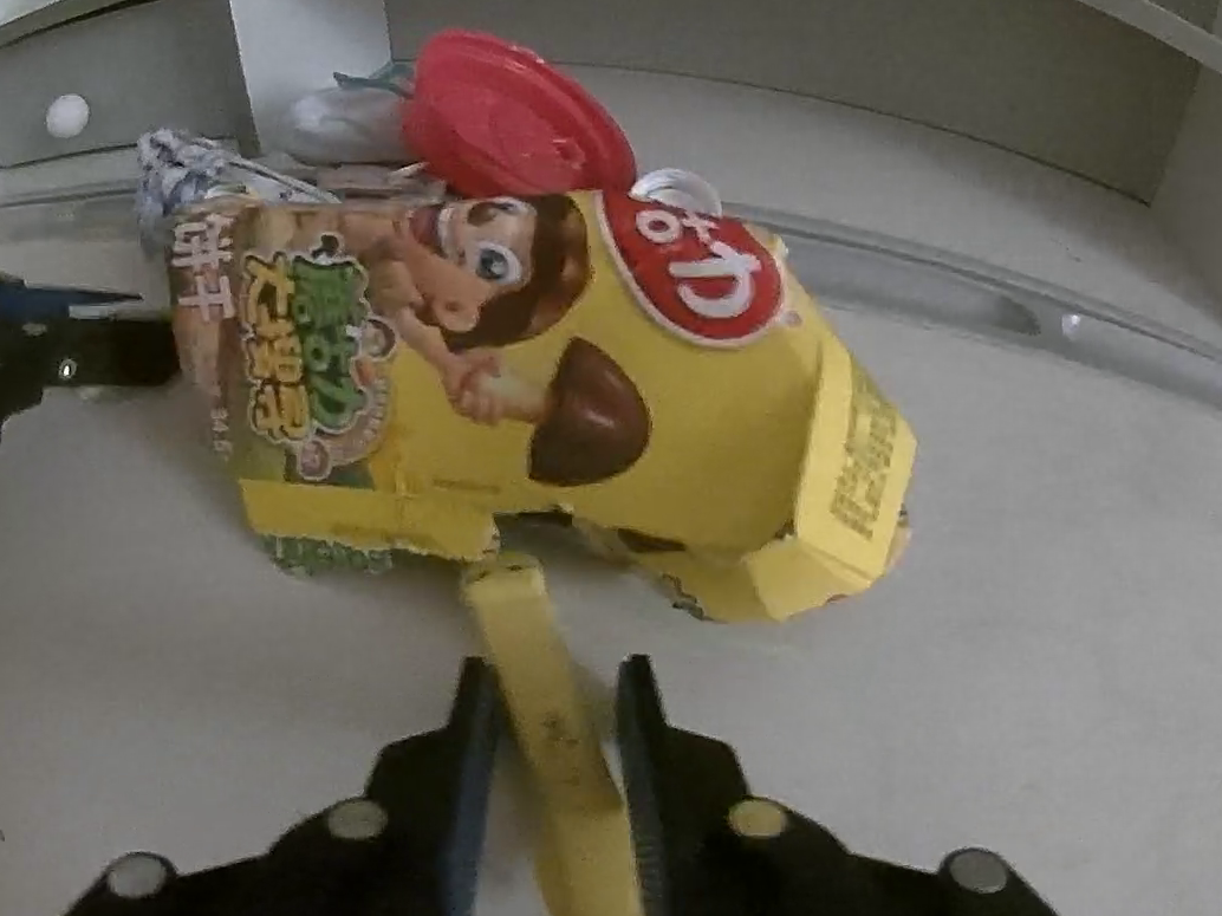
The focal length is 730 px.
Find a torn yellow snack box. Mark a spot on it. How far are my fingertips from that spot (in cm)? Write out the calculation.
Where the fingertips would meet: at (556, 713), depth ≈ 12.9 cm
Torn yellow snack box: at (613, 374), depth ≈ 12.4 cm
Forward = object depth - fingertip depth = 12.4 - 12.9 = -0.5 cm
Right of the fingertips ≈ 1.0 cm
Down from the fingertips ≈ -6.0 cm
Distance = sqrt(forward^2 + right^2 + down^2) = sqrt((-0.5)^2 + 1.0^2 + (-6.0)^2) = 6.1 cm
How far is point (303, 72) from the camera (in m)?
0.302
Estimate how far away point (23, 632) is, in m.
0.150
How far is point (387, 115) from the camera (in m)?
0.222
